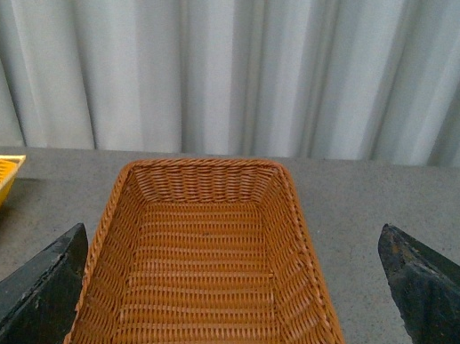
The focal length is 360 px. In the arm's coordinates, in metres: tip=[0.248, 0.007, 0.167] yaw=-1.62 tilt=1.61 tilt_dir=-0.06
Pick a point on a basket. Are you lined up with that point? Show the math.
Basket: at (203, 273)
Where the gripper would land if it went straight down: below the picture
Gap right in the picture ≈ -0.004 m
Gap up in the picture ≈ 0.229 m
Picture right, in the arm's axes = (cos(yaw), sin(yaw)) = (cos(-1.62), sin(-1.62)) = (-0.049, -0.999)
Picture up, in the arm's axes = (-sin(yaw), cos(yaw)) = (0.999, -0.049)
Move = gap right × picture right + gap up × picture up = -0.004 × (-0.049, -0.999) + 0.229 × (0.999, -0.049) = (0.229, -0.007) m
Goal = tip + move = (0.248, 0.007) + (0.229, -0.007) = (0.477, 0.000) m
Distance to move = √(0.229² + (-0.007)²) = 0.229 m
Lined up (within 0.02 m)? 0.229 ≥ 0.02, so no
